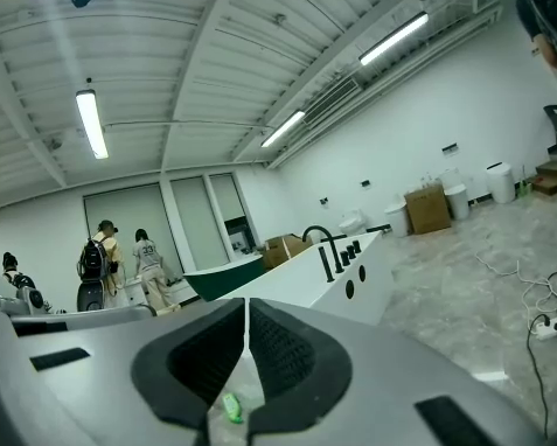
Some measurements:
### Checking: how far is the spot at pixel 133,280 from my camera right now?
Roughly 213 cm from the viewpoint.

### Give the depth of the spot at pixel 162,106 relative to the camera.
Its depth is about 176 cm.

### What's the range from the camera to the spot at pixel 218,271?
I'd say 211 cm.

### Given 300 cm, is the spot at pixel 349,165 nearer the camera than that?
No.

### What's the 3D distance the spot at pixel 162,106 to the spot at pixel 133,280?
~264 cm

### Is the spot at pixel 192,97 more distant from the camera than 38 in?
Yes.

